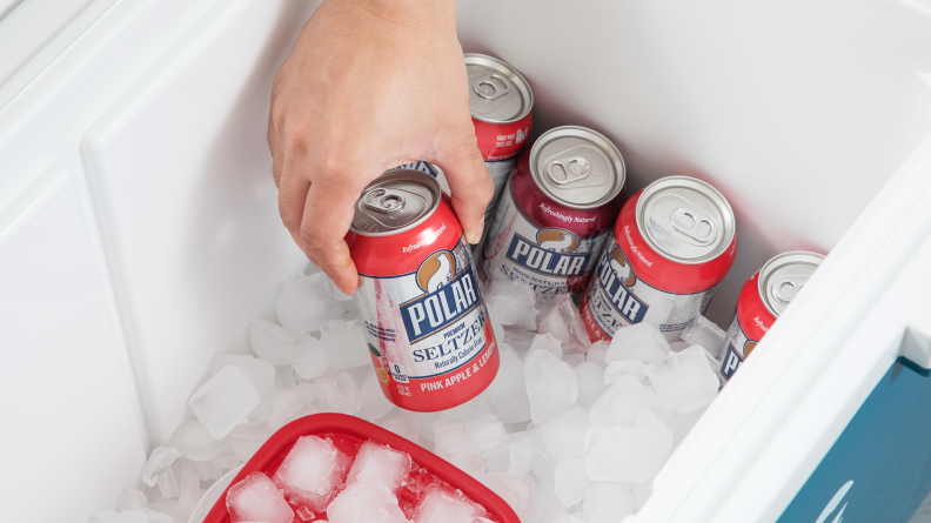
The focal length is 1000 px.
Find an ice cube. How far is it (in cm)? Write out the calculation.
Location: (628, 450)
Edge pixels: (585, 464), (671, 436)
Size in the image = √((671 − 585)² + (464 − 436)²) = 90 px
Actual size ≈ 4.4 cm
Depth = focal length × actual size / size in the image = 1000 × 4.4 / 90 = 48.9 cm
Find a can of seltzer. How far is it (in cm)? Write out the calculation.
Location: (419, 295)
Edge pixels: (390, 173), (447, 408)
Size in the image = √((447 − 390)² + (408 − 173)²) = 242 px
Actual size ≈ 11.6 cm
Depth = focal length × actual size / size in the image = 1000 × 11.6 / 242 = 47.9 cm
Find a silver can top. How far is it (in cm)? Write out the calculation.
Location: (685, 220)
Edge pixels: (640, 198), (730, 241)
Size in the image = √((730 − 640)² + (241 − 198)²) = 100 px
Actual size ≈ 5.3 cm
Depth = focal length × actual size / size in the image = 1000 × 5.3 / 100 = 53.0 cm
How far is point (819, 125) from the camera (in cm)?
48.5
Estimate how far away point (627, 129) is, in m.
0.558
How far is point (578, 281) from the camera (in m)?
0.575
